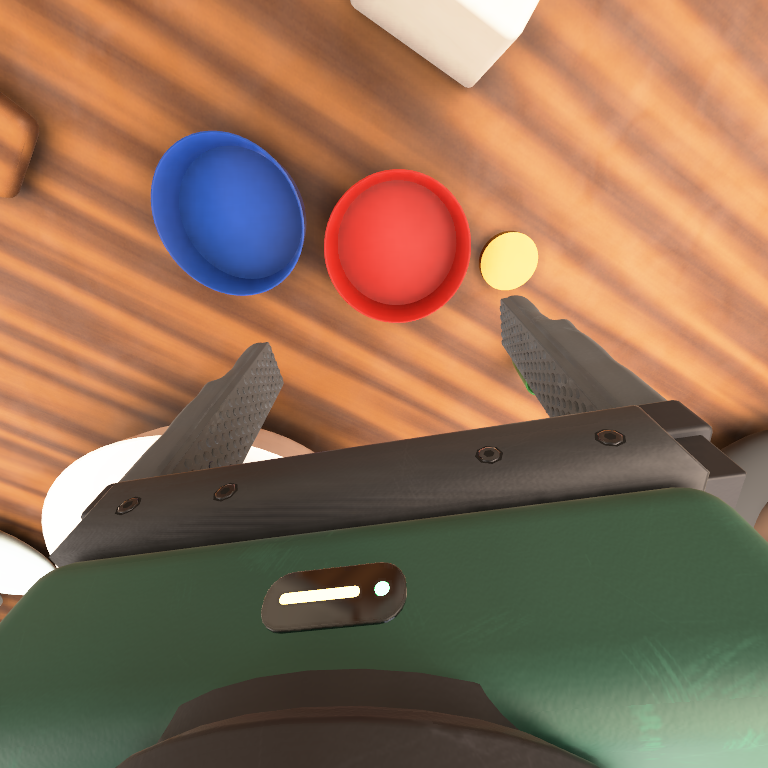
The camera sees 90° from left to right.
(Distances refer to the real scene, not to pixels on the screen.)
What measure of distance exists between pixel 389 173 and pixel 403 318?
9.9cm

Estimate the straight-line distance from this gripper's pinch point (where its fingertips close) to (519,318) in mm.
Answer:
64

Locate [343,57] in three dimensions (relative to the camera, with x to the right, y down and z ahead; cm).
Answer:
(-2.6, -21.0, 24.5)

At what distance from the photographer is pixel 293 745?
1.20 inches

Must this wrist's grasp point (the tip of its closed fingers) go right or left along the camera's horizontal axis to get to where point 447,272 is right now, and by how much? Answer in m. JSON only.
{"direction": "right", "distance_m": 0.049}

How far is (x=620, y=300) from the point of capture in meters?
0.318

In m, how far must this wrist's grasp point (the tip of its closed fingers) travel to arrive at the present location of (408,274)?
0.136

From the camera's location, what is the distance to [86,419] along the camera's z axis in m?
0.387

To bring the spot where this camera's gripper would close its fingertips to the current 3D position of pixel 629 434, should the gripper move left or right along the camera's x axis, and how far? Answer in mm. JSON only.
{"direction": "right", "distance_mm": 42}

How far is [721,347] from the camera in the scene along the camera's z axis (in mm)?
336

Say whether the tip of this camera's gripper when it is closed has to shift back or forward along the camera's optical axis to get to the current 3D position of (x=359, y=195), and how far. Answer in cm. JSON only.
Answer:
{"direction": "forward", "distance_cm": 9.0}

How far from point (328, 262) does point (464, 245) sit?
0.324ft

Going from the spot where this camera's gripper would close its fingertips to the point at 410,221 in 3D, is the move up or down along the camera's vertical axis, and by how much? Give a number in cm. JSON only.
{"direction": "up", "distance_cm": 10.1}

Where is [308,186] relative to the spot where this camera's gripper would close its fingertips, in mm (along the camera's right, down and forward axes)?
(-56, -126, 96)

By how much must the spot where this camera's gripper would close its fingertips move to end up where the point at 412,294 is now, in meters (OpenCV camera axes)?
(0.022, -0.053, 0.125)

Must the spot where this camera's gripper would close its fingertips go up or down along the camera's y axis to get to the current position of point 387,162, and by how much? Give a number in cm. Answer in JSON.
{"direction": "up", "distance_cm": 13.9}

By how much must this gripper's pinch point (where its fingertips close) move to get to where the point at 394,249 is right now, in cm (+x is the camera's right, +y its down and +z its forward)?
(0.7, -8.4, 10.8)

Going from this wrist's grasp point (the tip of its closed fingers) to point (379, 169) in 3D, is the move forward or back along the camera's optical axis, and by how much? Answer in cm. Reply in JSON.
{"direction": "forward", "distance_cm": 9.0}

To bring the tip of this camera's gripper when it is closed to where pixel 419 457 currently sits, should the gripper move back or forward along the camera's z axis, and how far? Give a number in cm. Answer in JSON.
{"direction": "back", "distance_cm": 11.4}

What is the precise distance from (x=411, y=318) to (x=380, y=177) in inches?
3.89
